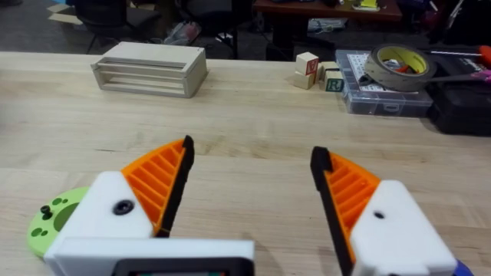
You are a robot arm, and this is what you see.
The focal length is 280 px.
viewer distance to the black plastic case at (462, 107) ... 16 inches
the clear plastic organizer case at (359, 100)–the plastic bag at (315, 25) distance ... 114 inches
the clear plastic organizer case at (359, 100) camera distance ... 18 inches
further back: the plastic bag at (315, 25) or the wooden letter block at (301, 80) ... the plastic bag
